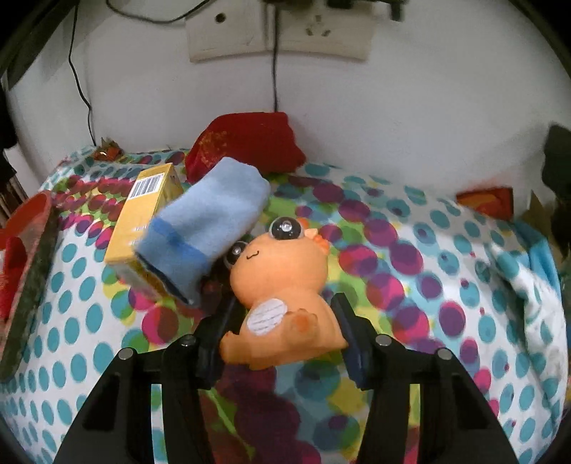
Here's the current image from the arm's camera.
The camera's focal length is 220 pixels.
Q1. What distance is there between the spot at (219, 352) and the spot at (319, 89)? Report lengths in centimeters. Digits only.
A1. 20.3

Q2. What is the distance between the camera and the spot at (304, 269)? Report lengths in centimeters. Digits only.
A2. 9.2

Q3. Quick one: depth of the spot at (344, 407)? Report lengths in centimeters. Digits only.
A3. 9.0

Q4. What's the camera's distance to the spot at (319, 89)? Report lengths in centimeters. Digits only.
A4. 15.8

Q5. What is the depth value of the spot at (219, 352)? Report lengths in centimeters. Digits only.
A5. 7.5

